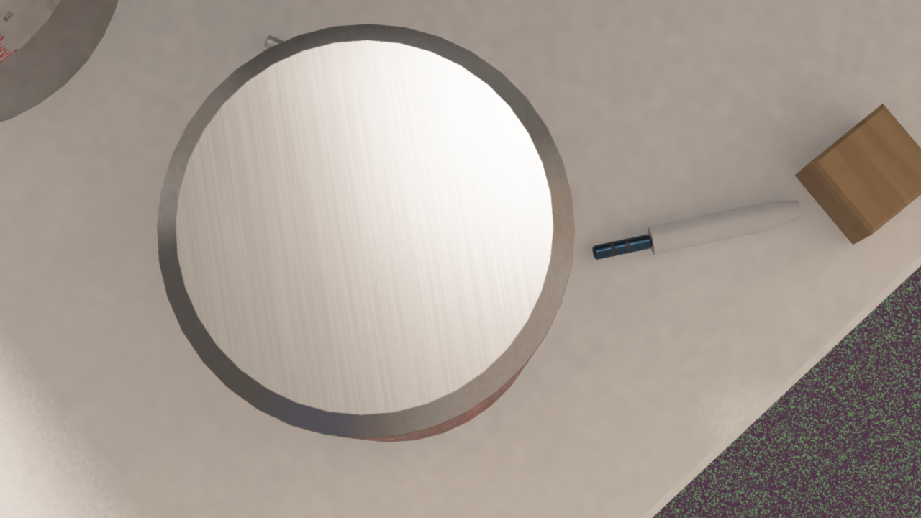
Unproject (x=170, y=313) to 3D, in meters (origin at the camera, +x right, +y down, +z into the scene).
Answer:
(-0.069, 0.013, 0.411)

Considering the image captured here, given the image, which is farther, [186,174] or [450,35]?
[450,35]

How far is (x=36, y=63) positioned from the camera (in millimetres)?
392

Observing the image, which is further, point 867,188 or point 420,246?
point 867,188

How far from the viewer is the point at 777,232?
0.41 m

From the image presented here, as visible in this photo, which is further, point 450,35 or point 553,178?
point 450,35

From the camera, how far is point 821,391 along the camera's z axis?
1.27 metres

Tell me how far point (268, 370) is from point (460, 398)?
34mm

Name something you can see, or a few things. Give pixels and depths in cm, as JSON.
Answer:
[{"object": "can", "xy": [366, 232], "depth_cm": 30.2}]

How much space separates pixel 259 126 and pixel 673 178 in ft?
0.46

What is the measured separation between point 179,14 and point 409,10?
56 millimetres

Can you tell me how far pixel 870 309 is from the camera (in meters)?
0.41

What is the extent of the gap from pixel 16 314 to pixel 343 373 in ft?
0.46

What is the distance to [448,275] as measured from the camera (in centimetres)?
30.1

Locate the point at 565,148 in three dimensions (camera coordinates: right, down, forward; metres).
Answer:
(0.025, -0.027, 0.415)

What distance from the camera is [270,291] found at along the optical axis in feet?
0.99

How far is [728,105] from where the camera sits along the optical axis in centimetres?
41.6

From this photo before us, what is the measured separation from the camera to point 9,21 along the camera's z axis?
361mm
